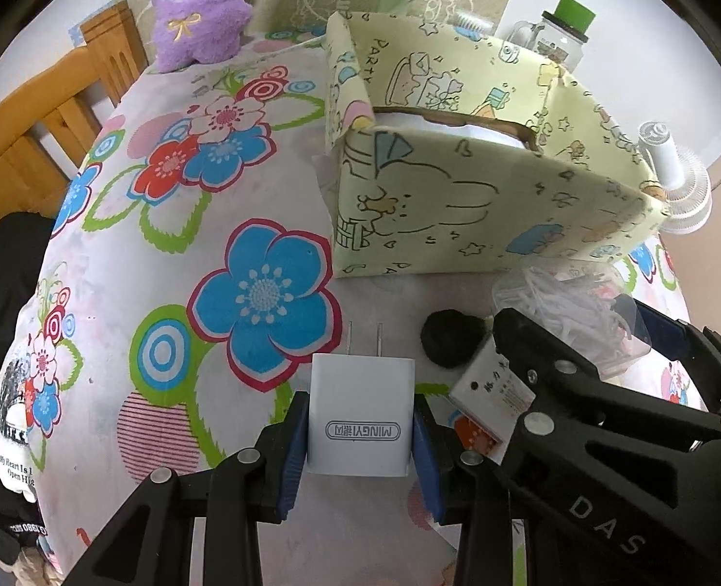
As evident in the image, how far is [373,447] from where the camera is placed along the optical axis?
9.5cm

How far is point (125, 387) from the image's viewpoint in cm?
12.5

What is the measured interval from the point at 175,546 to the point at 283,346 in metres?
0.11

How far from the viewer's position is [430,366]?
151mm

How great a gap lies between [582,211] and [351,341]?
13.2cm

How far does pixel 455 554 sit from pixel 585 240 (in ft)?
0.62

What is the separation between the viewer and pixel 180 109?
216 millimetres

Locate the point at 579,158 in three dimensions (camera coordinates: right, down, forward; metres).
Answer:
(0.170, -0.111, 0.170)

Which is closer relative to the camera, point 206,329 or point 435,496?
point 435,496

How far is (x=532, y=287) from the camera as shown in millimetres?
117

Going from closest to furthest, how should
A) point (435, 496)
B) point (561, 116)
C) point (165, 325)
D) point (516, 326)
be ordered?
point (435, 496) < point (516, 326) < point (165, 325) < point (561, 116)

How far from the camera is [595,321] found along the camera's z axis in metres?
0.11

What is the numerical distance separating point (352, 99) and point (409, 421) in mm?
112

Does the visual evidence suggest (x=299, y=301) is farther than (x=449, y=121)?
No

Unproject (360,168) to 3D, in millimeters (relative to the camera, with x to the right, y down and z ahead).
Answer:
(0, -39, 86)

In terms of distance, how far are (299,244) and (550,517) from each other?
168 millimetres

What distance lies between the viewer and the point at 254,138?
0.20 metres

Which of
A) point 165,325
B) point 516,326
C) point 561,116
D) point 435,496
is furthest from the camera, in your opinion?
point 561,116

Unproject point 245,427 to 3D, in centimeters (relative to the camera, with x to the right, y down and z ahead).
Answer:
(-5.7, 6.6, 12.9)

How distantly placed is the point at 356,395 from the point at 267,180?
0.15 metres

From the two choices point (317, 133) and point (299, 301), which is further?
point (317, 133)

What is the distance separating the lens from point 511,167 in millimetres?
84

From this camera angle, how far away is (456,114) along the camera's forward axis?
20.9 cm
